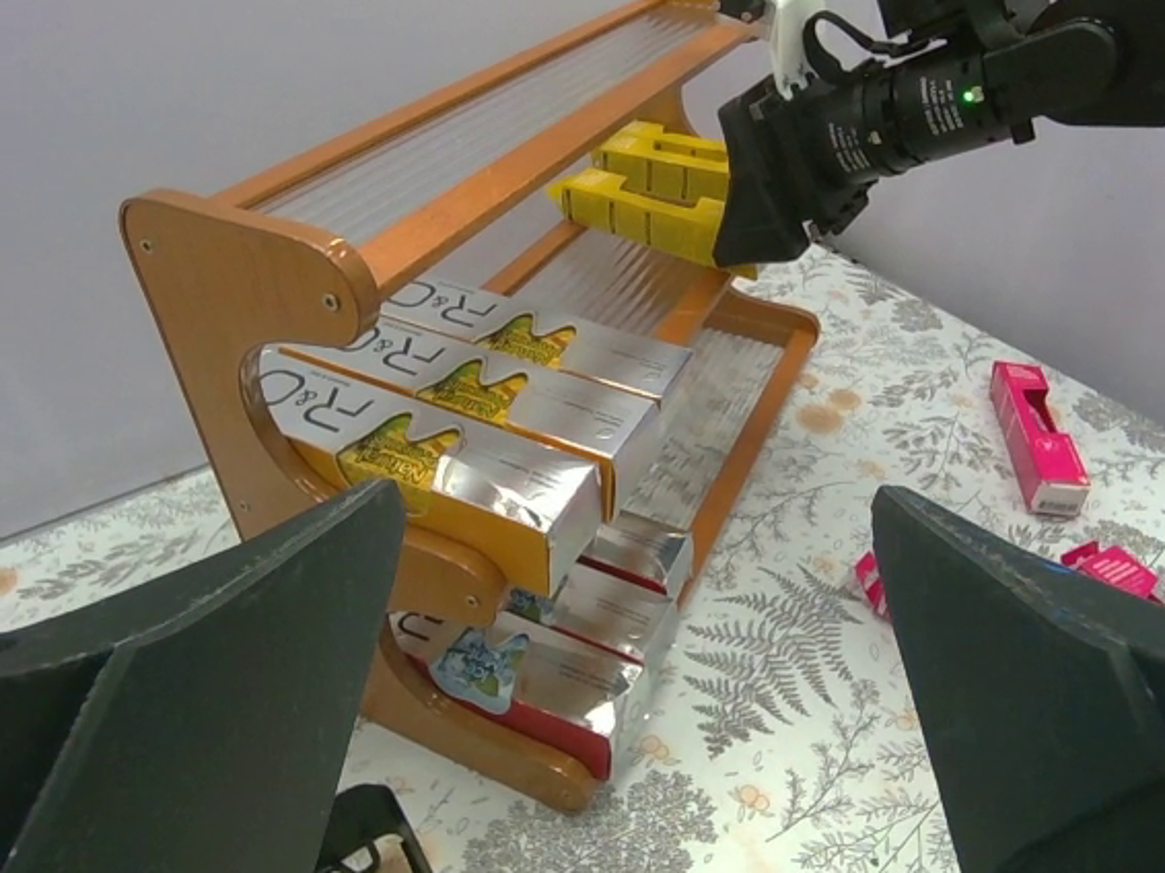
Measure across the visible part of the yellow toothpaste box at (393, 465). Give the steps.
Physical span ~ 14.7 cm
Edge pixels: (277, 423), (592, 537)
Span in the image = sqrt((592 - 277)**2 + (537 - 423)**2) = 335 px
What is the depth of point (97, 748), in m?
0.068
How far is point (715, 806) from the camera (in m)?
0.427
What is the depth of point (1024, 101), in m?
0.381
